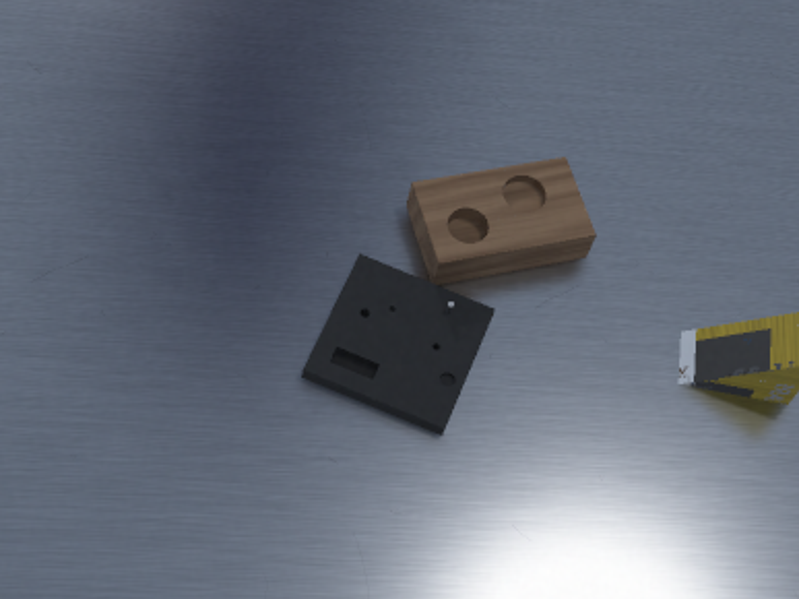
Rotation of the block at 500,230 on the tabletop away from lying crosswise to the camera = 16 deg
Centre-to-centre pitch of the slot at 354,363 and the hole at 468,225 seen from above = 13.1 centimetres
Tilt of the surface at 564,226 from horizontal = 0 deg
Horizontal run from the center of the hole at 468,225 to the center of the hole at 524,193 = 5.2 centimetres
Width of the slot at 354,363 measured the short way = 1.3 centimetres
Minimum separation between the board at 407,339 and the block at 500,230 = 0.5 centimetres
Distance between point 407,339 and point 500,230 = 10.7 centimetres
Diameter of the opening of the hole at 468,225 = 3.0 centimetres
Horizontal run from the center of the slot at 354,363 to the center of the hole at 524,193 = 18.1 centimetres
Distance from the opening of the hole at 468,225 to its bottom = 1.4 centimetres
